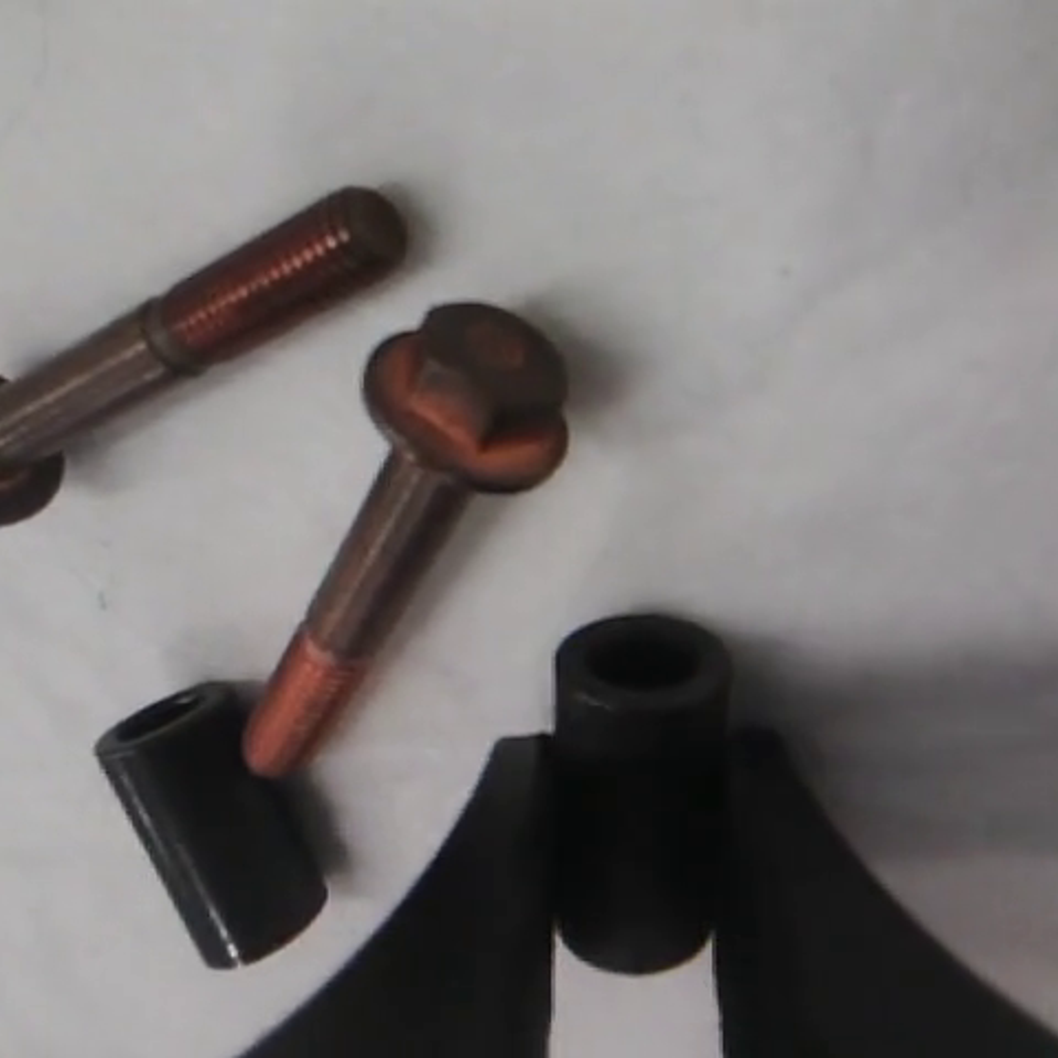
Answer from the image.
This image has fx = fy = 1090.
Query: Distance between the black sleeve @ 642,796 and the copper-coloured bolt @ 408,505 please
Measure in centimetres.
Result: The distance is about 3.4 cm.
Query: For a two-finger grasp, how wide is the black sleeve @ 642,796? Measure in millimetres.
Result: About 16 mm.
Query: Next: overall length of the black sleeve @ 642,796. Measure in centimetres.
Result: It comes to about 3.5 cm.
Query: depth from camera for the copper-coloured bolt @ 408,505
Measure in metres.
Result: Depth: 0.101 m.
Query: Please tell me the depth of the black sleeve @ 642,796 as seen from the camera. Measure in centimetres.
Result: 10.1 cm or so.
